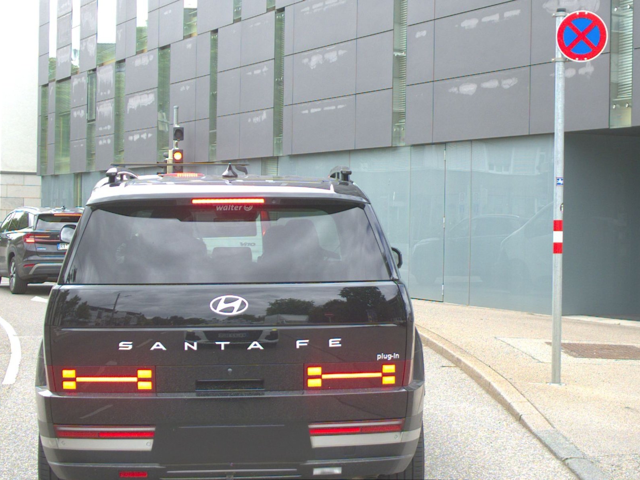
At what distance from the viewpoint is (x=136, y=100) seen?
4068 centimetres

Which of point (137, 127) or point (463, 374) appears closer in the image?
point (463, 374)

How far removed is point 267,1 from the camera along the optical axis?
103 ft

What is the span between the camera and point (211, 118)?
3462 cm

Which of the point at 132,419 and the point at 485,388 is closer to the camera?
the point at 132,419

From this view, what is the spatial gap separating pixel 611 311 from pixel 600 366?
832cm

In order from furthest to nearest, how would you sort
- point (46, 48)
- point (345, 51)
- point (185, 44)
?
point (46, 48) → point (185, 44) → point (345, 51)

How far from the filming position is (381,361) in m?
6.06

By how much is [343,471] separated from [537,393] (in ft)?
17.1

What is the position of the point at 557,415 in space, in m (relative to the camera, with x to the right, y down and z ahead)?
(1.72, 1.26, 9.88)

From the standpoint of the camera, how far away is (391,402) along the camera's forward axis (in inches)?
239

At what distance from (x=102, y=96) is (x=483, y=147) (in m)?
23.1

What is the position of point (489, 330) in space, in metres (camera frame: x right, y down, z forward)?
(2.08, 1.11, 16.83)

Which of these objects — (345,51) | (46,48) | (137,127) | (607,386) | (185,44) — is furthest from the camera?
(46,48)

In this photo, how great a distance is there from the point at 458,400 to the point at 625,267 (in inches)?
424

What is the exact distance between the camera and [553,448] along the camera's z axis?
8.83 m

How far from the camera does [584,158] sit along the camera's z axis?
20787 mm

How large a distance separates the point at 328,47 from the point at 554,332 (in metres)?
12.4

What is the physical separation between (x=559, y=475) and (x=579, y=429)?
1379 millimetres

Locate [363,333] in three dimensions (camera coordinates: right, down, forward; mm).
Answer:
(189, 400, 5947)

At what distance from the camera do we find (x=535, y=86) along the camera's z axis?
70.0ft

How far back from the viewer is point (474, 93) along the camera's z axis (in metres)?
23.0

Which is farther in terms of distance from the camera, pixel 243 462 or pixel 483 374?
pixel 483 374
